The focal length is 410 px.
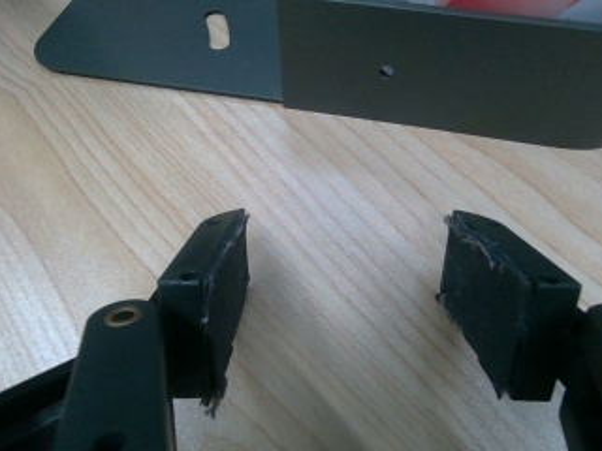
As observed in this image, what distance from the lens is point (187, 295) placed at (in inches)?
2.50

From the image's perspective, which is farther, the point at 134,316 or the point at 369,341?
the point at 369,341

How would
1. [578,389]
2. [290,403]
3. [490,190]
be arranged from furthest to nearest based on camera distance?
[490,190] > [290,403] > [578,389]

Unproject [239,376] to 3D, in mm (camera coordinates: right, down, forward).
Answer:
(-15, 36, 98)

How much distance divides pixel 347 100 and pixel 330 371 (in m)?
0.084

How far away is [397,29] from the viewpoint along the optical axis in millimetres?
109

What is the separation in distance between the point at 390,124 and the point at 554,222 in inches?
2.29

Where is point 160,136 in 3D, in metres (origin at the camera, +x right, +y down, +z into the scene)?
(-0.047, -0.030, 0.137)

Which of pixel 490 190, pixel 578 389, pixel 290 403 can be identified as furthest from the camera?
pixel 490 190

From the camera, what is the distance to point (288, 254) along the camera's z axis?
0.375 ft

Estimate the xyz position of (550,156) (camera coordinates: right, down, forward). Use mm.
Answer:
(80, -22, 130)

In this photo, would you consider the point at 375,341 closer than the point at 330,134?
Yes

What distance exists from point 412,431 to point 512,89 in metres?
0.096

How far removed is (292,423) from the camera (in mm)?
93

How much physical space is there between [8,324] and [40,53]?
4.25 inches

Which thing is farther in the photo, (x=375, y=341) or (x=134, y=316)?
(x=375, y=341)

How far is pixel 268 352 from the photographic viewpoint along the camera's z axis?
10.1 cm

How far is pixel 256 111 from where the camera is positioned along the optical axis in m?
0.142

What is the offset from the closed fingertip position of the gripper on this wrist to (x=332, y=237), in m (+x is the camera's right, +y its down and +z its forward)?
(-0.001, -0.003, 0.004)

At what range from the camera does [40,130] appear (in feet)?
0.457

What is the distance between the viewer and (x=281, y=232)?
0.387 feet

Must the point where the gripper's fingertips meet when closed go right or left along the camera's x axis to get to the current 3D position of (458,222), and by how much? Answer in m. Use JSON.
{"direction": "right", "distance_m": 0.023}

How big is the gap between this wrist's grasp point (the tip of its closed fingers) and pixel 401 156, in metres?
0.040

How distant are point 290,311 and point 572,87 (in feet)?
0.326

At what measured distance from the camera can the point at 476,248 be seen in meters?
0.078

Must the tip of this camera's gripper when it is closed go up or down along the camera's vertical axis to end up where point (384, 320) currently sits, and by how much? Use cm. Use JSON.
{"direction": "down", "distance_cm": 1.8}
